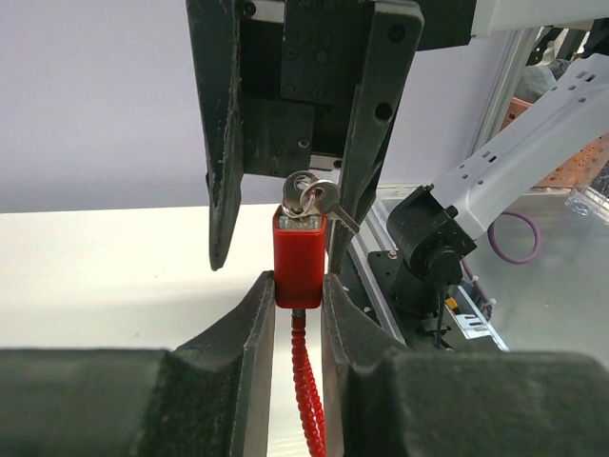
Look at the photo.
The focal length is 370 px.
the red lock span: 32mm
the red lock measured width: 17mm
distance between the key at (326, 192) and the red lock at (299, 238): 20mm
